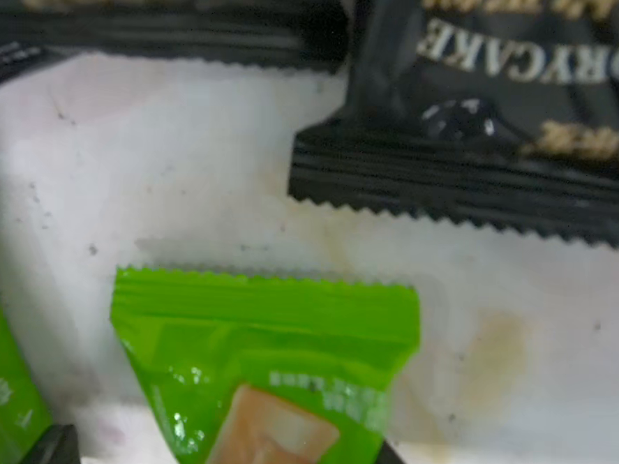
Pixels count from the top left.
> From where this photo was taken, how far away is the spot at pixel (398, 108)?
around 6.9 centimeters
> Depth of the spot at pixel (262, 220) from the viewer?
around 9.1 centimeters
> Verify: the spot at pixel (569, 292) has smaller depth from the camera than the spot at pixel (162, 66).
nope
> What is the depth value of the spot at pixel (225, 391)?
around 8.0 centimeters
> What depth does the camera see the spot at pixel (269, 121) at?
around 8.4 centimeters
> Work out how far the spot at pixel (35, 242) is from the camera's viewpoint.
around 8.9 centimeters
